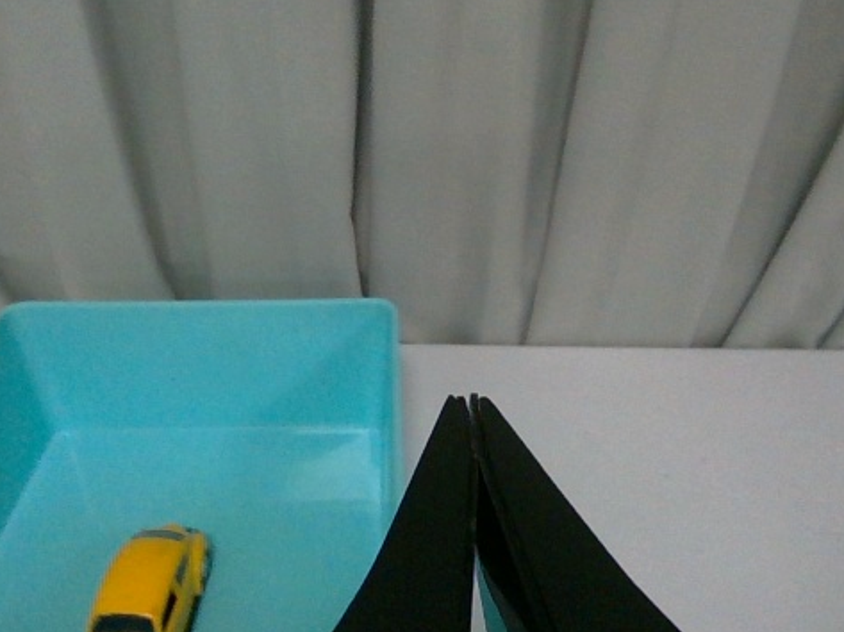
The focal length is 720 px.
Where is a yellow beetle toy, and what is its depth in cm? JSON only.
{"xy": [148, 602], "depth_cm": 32.9}
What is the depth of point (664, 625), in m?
0.061
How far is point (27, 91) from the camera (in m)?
0.430
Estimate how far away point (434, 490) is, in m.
0.077
